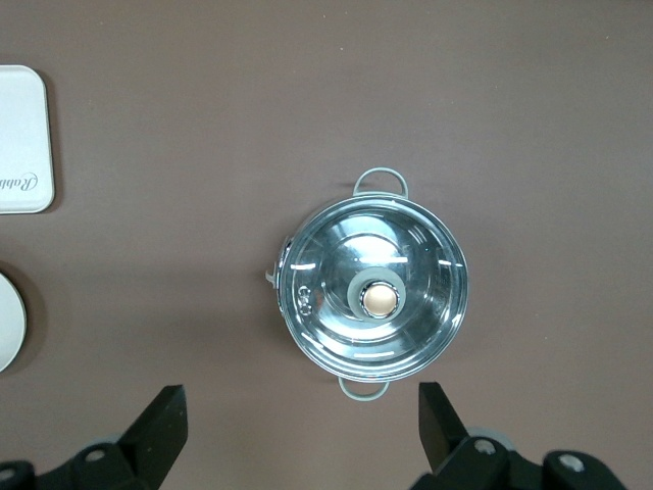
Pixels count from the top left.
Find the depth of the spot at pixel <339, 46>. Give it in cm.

60.1 cm

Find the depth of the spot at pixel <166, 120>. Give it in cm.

60.6 cm

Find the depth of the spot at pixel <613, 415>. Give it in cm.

65.9 cm

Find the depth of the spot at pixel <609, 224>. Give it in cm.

63.2 cm

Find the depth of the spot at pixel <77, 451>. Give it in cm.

64.5 cm

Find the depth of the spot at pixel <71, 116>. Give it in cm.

60.2 cm

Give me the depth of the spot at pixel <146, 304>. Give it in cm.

62.9 cm

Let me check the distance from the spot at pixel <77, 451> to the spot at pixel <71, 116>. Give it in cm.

54.0 cm

